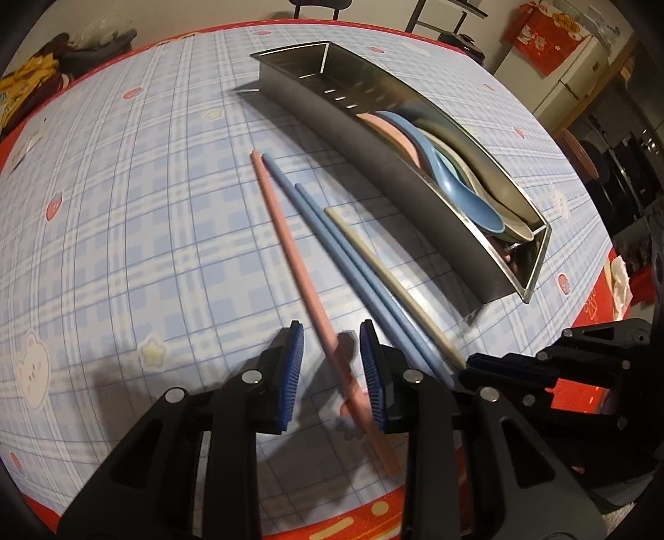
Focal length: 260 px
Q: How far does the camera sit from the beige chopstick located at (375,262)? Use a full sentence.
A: The depth at the beige chopstick located at (375,262) is 15.3 centimetres.
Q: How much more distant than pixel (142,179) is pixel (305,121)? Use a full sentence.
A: Behind pixel (142,179), at a greater camera distance, sits pixel (305,121), by 4.3 centimetres.
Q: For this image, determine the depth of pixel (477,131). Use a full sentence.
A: From where the picture was taken, pixel (477,131) is about 25.3 centimetres away.
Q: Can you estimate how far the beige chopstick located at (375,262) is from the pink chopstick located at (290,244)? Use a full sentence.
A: The beige chopstick located at (375,262) lies at a distance from the pink chopstick located at (290,244) of about 5.2 centimetres.
